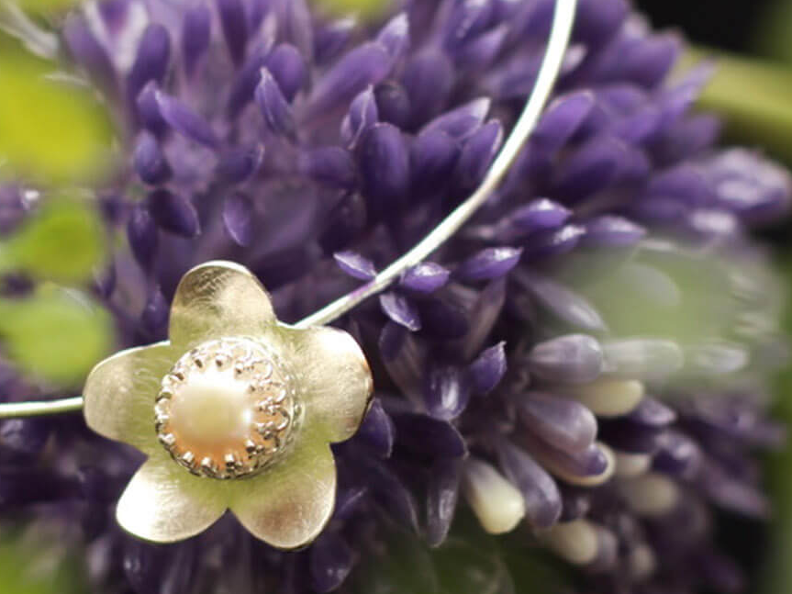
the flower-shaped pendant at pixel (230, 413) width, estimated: 0.6 inches
